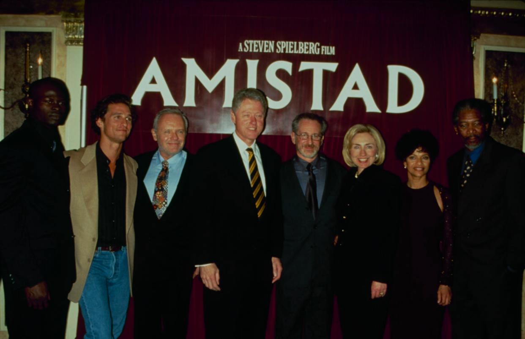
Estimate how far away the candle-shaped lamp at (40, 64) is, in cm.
267.4
